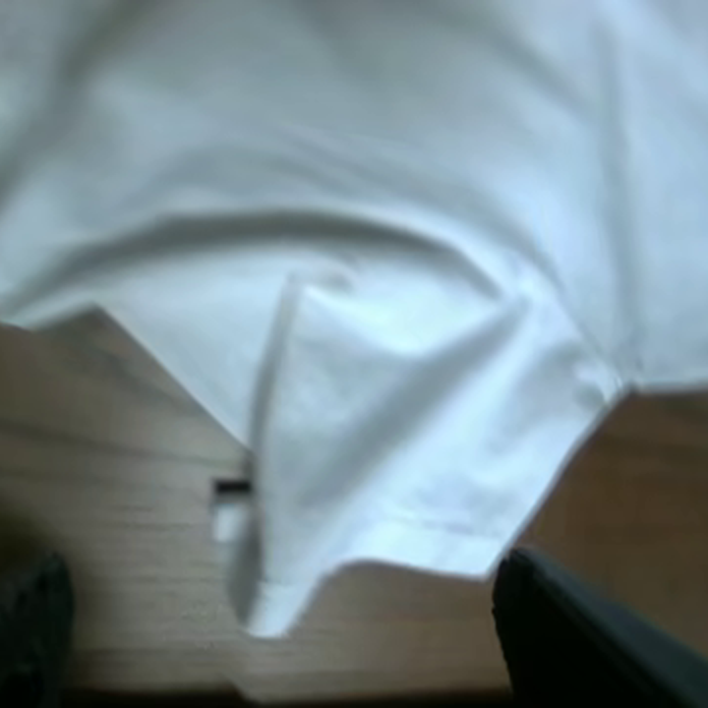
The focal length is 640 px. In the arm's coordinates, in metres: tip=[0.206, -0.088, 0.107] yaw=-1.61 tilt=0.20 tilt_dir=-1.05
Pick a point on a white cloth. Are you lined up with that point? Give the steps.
White cloth: at (435, 217)
Going straight down, the gripper lands at: (222, 332)
Offset right in the image: about 0.069 m
Offset up in the image: about 0.037 m
Image right, in the arm's axes = (cos(yaw), sin(yaw)) = (cos(-1.61), sin(-1.61)) = (-0.039, -0.999)
Image up, in the arm's axes = (-sin(yaw), cos(yaw)) = (0.999, -0.039)
Move = offset right * image right + offset up * image up = 0.069 * (-0.039, -0.999) + 0.037 * (0.999, -0.039) = (0.034, -0.070) m
Goal = tip + move = (0.206, -0.088) + (0.034, -0.070) = (0.240, -0.158) m
Distance to move = sqrt(0.034^2 + (-0.070)^2) = 0.078 m
Lined up (within 0.02 m)? 0.078 >= 0.02, so no
